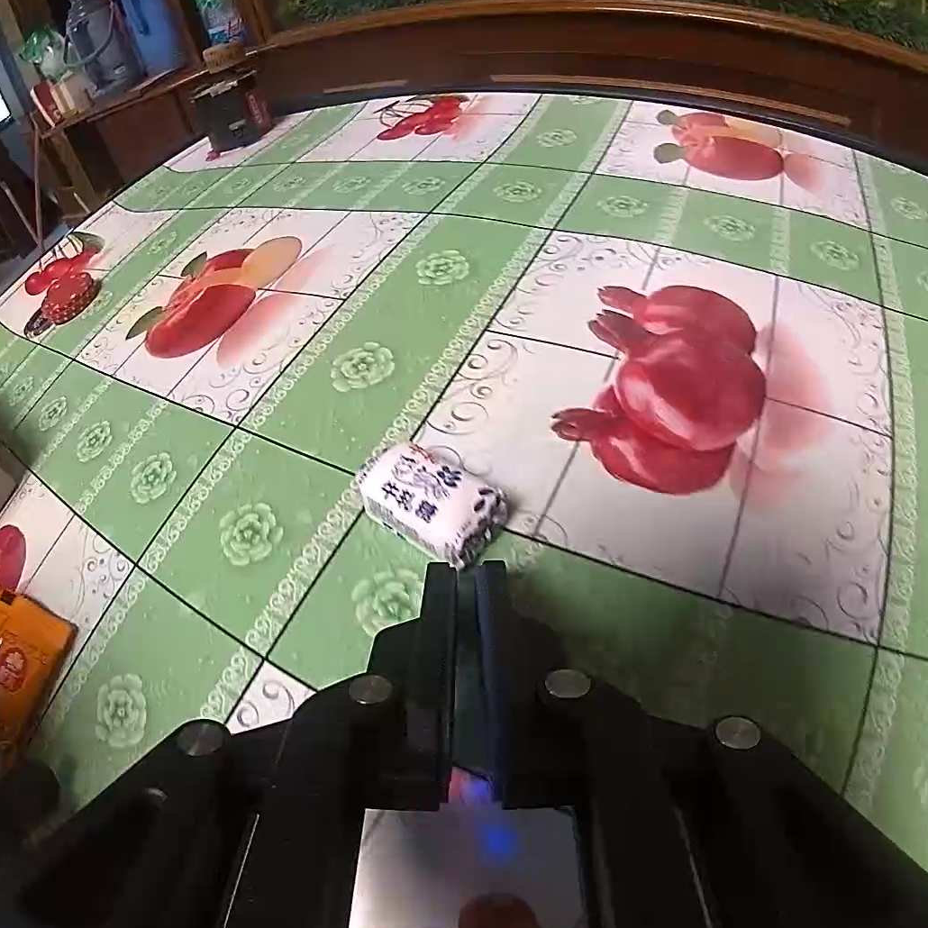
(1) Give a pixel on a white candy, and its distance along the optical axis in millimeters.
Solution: [432, 503], 136 mm
